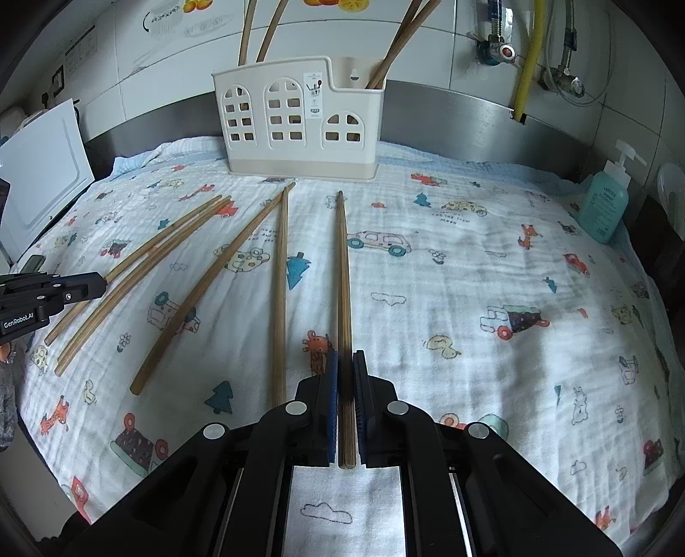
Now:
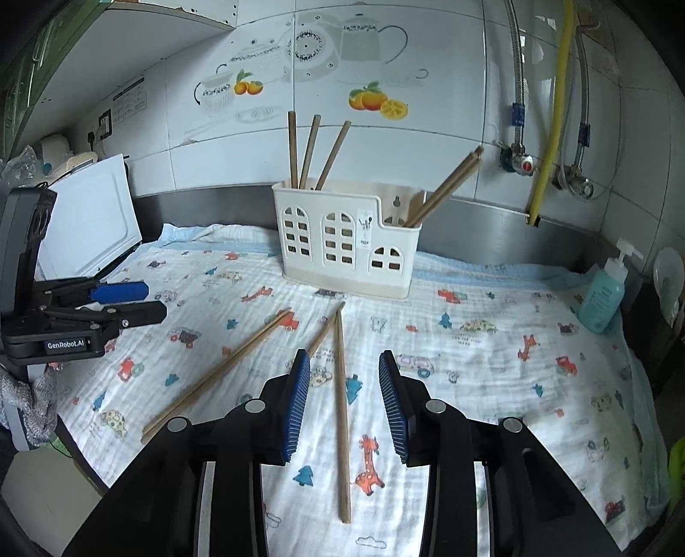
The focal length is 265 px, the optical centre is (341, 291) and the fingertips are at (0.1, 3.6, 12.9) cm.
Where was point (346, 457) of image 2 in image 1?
[282, 361]
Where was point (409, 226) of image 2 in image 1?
[368, 88]
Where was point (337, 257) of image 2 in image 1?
[285, 134]
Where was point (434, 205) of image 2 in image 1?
[394, 55]
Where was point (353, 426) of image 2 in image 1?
[294, 318]
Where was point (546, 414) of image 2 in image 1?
[569, 312]
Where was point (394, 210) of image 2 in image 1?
[351, 83]
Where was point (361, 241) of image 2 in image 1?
[311, 110]
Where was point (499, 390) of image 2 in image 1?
[503, 278]
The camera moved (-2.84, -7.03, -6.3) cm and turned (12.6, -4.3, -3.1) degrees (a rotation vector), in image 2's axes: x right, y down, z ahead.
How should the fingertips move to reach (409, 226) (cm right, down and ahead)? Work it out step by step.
In image 1: (368, 88)
Lens distortion: too large to triangulate
Estimated depth ~ 29.7 cm
Right of the camera ~ 7.9 cm
Down from the camera ~ -7.7 cm
From the fingertips = (right, down, depth) - fingertips = (7.9, -7.7, 29.7) - (0.1, 3.6, 12.9) = (7.8, -11.3, 16.8) cm
Would the fingertips close on that exact spot? no
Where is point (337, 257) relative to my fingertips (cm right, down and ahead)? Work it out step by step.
In image 1: (285, 134)
Lens distortion: too large to triangulate
Estimated depth ~ 34.5 cm
Right of the camera = (x - centre x) * depth / focal length = (337 - 341) * 34.5 / 265 = -0.5 cm
Down from the camera = (y - centre y) * depth / focal length = (257 - 291) * 34.5 / 265 = -4.4 cm
From the fingertips = (right, down, depth) - fingertips = (-0.5, -4.4, 34.5) - (0.1, 3.6, 12.9) = (-0.6, -8.0, 21.6) cm
Would the fingertips close on that exact spot? no
